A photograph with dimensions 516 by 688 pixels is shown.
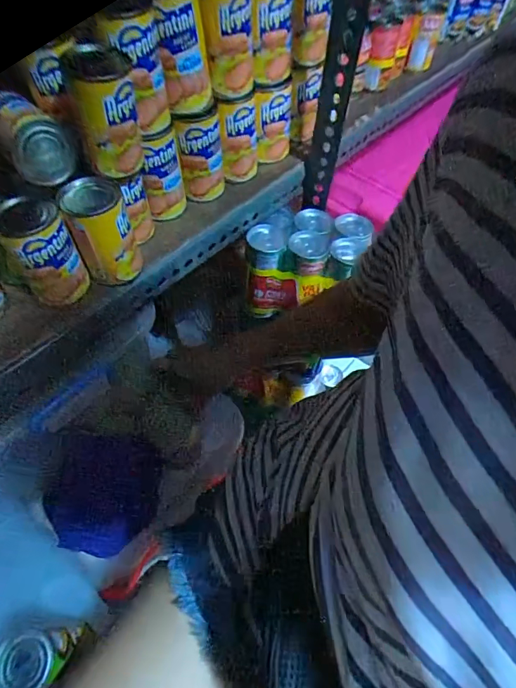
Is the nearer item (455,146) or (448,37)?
(455,146)

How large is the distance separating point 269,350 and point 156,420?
0.642 ft

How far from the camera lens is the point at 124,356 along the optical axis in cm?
57.2

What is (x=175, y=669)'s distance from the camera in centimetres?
38.4

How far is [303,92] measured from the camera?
50.6 cm

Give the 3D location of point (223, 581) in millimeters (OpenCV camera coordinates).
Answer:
(-29, 201, 350)

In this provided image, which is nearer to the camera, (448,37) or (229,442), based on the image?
(229,442)

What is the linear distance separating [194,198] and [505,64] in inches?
14.99

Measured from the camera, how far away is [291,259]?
0.508 metres

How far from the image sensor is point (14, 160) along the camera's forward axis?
34.2 cm

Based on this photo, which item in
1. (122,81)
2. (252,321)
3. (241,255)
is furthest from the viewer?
(252,321)

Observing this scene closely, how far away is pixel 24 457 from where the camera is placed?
1.770 ft

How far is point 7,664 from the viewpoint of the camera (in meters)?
0.352

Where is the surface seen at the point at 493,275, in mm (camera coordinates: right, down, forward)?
(78, -23, 137)

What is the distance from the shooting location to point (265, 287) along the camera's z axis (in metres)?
0.545

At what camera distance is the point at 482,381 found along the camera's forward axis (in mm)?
138

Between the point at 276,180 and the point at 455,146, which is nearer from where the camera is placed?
the point at 455,146

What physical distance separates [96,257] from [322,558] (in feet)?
1.037

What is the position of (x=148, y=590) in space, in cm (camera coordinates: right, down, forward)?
(-10.9, 24.5, 41.2)

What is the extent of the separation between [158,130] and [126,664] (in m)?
0.499

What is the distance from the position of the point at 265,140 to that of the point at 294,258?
15.0 centimetres

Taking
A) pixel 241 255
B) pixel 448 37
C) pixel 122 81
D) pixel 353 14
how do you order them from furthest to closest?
1. pixel 448 37
2. pixel 241 255
3. pixel 353 14
4. pixel 122 81

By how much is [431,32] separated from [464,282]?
696 millimetres
